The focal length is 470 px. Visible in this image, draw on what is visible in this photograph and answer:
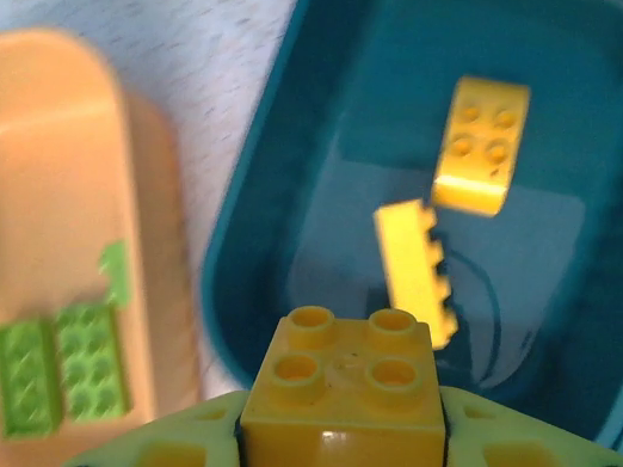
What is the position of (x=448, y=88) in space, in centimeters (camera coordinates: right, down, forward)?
(6.8, -7.2, 23.0)

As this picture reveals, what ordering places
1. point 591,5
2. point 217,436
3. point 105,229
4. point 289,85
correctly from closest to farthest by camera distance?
point 217,436 → point 289,85 → point 591,5 → point 105,229

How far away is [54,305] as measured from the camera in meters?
0.277

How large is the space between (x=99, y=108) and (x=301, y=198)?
13.2cm

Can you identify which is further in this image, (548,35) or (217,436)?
(548,35)

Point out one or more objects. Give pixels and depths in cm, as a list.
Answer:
- yellow-orange brick (343, 405): 7.0 cm

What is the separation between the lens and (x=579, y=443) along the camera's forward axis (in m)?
0.065

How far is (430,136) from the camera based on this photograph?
0.231 meters

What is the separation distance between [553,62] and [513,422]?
0.203 metres

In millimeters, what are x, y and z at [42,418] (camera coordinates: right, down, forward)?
(-150, 103, 265)

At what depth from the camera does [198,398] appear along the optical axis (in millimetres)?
250

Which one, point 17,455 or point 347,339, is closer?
point 347,339

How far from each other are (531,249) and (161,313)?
0.176 metres

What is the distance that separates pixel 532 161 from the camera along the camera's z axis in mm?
219

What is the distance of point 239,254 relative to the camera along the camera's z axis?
0.655 feet

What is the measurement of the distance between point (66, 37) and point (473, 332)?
0.228 metres

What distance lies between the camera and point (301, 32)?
0.189 meters

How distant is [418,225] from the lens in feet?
0.661
